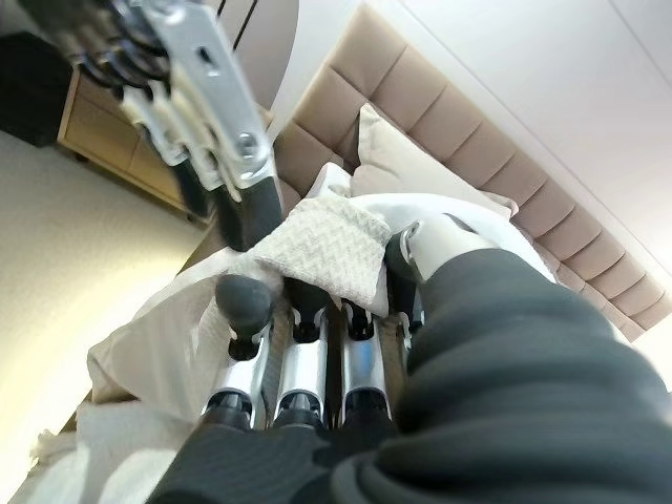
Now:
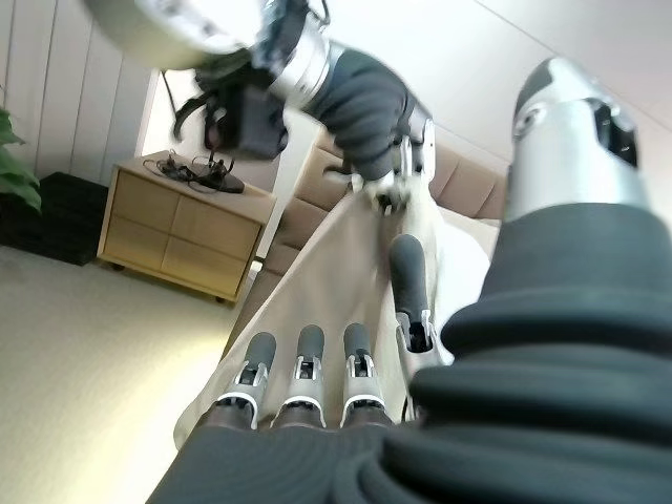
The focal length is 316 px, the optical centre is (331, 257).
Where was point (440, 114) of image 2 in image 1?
[478, 60]
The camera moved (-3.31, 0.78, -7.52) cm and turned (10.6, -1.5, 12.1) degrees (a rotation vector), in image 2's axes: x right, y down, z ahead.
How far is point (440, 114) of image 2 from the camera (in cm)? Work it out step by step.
In image 1: (478, 60)
Lens distortion: small
Without the rotation = (478, 60) rotated by (-10.6, 1.5, -12.1) degrees = (438, 108)
Disparity in y = 108 - 114 = -6 px, too small to triangulate
Depth by eye ≈ 130.8 cm
